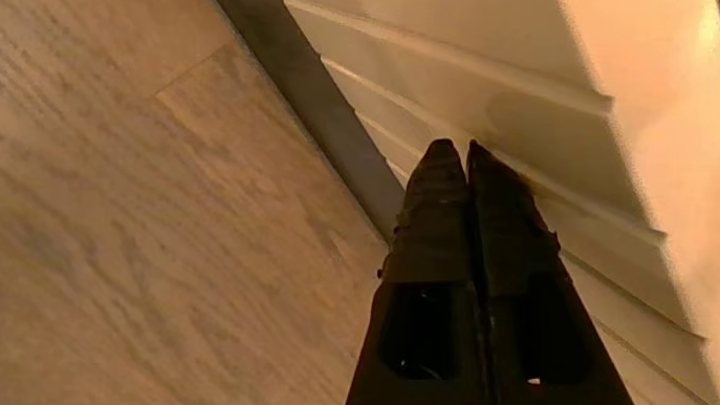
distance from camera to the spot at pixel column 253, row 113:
50.0 centimeters.
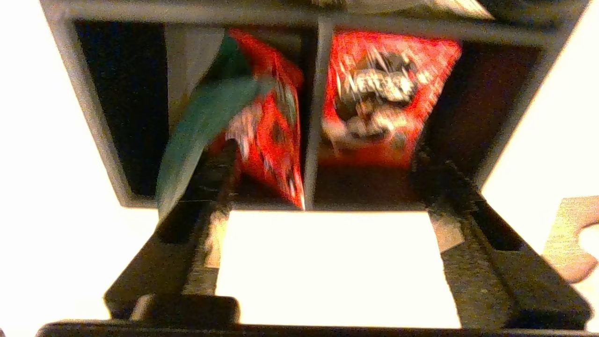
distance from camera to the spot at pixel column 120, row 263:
32.4 centimeters.
